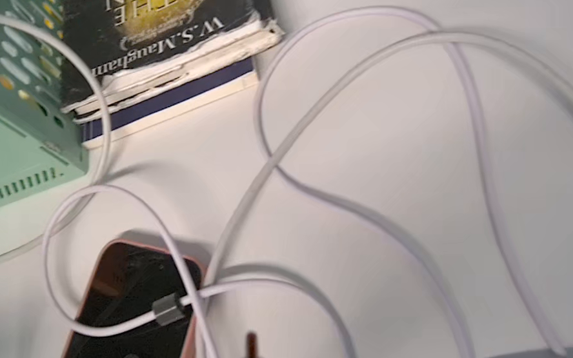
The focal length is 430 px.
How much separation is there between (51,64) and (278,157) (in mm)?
165

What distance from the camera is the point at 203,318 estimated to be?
214 mm

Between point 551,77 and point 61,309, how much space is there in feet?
0.950

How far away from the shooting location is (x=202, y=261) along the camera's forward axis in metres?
0.240

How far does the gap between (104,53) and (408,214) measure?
217mm

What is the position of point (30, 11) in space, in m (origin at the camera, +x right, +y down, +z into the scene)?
(-0.168, -0.102, 0.268)

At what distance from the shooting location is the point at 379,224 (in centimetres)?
22.4

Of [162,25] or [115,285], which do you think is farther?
[162,25]

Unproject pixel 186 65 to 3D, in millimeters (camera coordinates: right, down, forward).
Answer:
(-64, -67, 272)

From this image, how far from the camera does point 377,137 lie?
24.3 centimetres

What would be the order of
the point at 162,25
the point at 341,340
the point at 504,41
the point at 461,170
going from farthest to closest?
the point at 162,25 > the point at 504,41 > the point at 461,170 > the point at 341,340

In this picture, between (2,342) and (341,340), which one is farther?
(2,342)

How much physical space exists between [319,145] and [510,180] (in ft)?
0.309

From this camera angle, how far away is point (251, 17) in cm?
26.1

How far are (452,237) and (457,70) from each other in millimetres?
88

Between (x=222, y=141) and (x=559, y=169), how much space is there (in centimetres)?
17.4

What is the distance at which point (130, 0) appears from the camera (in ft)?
0.986

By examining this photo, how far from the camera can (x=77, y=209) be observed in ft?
0.927

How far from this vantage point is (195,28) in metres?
0.273

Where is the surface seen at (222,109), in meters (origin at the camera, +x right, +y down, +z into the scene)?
(-0.042, -0.042, 0.280)

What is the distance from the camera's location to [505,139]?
0.742 feet

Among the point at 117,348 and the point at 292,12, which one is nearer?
the point at 117,348

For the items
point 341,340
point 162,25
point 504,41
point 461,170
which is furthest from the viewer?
point 162,25
